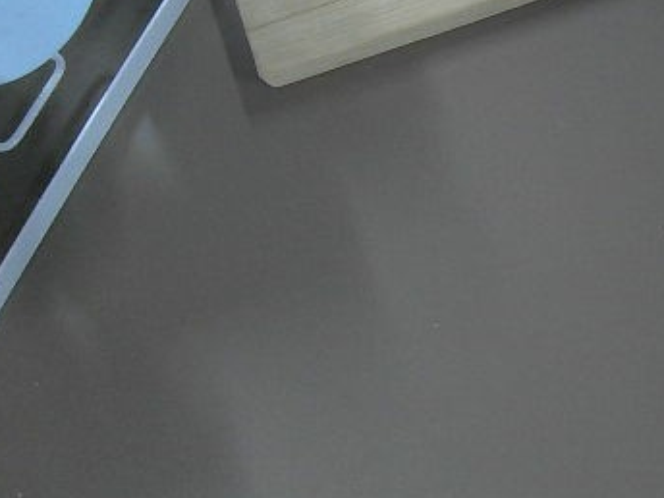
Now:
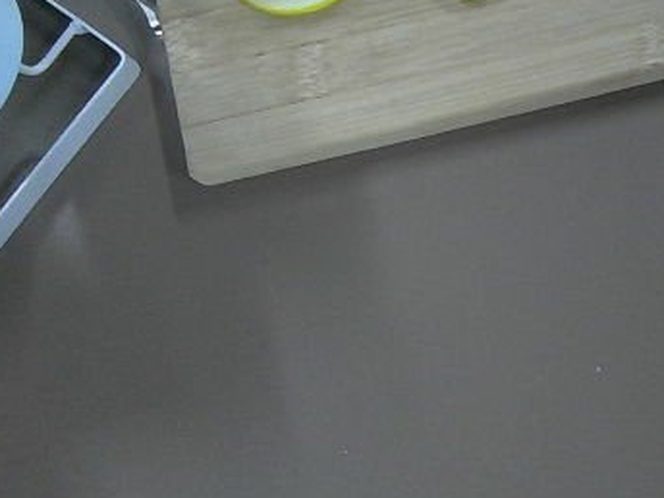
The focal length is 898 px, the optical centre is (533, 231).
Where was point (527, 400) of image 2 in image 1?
[602, 261]
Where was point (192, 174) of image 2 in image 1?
[260, 75]
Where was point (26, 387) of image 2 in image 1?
[127, 292]
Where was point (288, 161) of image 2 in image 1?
[351, 54]
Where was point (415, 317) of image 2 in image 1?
[488, 193]
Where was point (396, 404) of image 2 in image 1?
[478, 276]
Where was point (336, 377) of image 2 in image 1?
[419, 256]
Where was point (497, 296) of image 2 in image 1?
[563, 166]
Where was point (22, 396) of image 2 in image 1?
[124, 302]
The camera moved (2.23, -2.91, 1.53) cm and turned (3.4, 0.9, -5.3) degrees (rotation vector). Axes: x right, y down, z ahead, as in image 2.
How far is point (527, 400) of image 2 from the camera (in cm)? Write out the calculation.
In image 1: (602, 261)
Lens distortion: small
Without the rotation = (602, 261) rotated by (-3.4, -0.9, 5.3) degrees = (583, 320)
Shift in y = 320 − 400 = -80 px
Pixels from centre = 320 − 231 = 89 px
Depth = (focal length × move down − pixels from centre × move ahead) / shift = (898 × (-2.91) − 89 × 1.53) / (-80) = (-2613.18 − 136.17) / (-80) = -2749.35 / (-80) = 34.4 cm
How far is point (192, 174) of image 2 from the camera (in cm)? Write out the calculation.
In image 1: (260, 75)
Lens distortion: small
Without the rotation = (260, 75) rotated by (-3.4, -0.9, 5.3) degrees = (260, 104)
Shift in y = 104 − 174 = -70 px
Pixels from centre = 104 − 231 = -127 px
Depth = (focal length × move down − pixels from centre × move ahead) / shift = (898 × (-2.91) − (-127) × 1.53) / (-70) = (-2613.18 − (-194.31)) / (-70) = -2418.87 / (-70) = 34.6 cm
